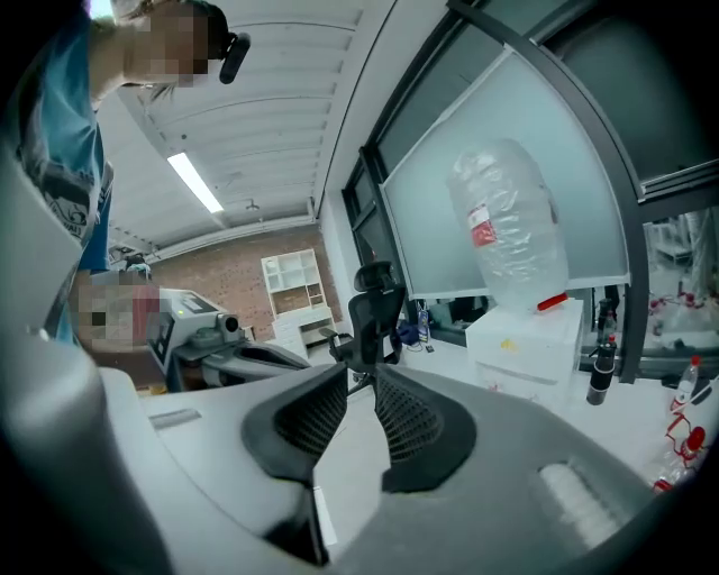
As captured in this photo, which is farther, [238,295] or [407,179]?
[238,295]

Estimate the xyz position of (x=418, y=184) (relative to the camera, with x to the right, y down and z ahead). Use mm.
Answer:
(481, -824, 1256)

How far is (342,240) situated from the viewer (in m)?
2.559

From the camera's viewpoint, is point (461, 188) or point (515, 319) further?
point (461, 188)

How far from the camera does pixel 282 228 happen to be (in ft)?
10.747

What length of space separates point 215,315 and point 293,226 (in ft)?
11.643

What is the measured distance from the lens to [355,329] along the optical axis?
1.109 metres

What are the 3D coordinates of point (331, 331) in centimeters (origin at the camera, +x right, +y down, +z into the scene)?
(-23.3, 39.4, 134.5)

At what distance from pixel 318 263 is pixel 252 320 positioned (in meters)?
1.780

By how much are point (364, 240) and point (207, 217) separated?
9.240 feet

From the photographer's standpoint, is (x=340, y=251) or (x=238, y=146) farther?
(x=340, y=251)

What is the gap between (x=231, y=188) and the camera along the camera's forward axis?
200.0 cm

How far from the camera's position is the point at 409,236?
5.084 feet

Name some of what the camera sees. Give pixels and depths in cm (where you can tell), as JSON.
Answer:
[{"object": "black office chair", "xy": [371, 316], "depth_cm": 111.8}, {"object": "white water dispenser", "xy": [528, 338]}]

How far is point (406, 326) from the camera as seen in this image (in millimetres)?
1550

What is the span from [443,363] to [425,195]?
127.2 cm

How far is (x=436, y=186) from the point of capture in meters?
1.101

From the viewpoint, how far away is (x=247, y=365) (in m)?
0.131
